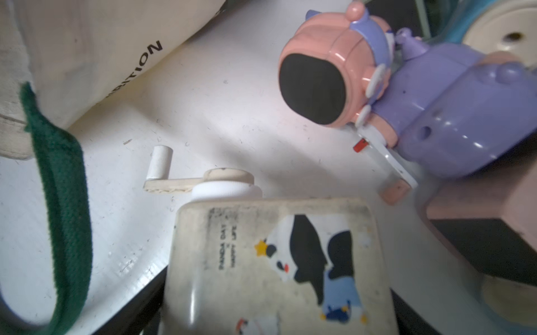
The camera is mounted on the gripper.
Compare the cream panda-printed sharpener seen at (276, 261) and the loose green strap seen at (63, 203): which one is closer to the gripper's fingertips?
cream panda-printed sharpener
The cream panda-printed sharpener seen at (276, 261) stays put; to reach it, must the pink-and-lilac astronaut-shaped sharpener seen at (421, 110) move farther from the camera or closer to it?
closer
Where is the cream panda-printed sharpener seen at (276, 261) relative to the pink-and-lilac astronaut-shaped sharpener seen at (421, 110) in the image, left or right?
left
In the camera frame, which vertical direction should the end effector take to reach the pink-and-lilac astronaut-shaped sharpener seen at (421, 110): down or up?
up
